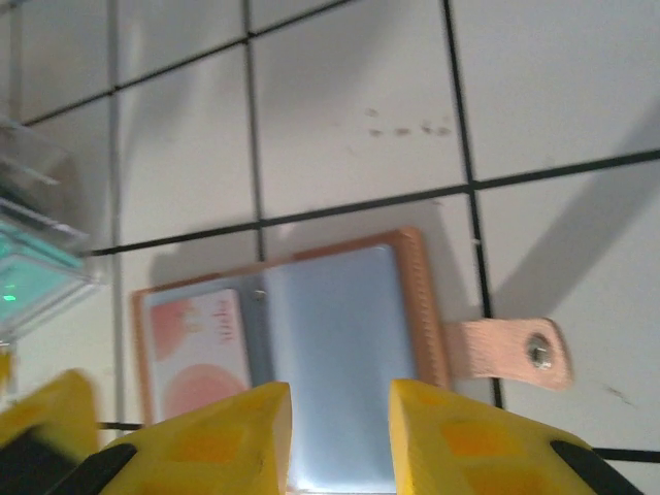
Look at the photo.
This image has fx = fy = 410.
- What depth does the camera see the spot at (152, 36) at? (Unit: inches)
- Around 9.5 inches
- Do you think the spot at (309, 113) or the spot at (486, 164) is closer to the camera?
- The spot at (486, 164)
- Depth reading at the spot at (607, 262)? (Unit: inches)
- Around 5.6 inches
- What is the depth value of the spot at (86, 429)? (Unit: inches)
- Around 6.1 inches
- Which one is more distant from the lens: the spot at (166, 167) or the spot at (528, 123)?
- The spot at (166, 167)
